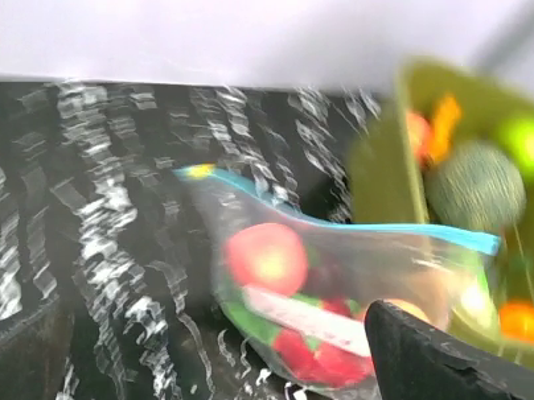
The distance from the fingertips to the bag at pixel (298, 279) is 33.7 cm.
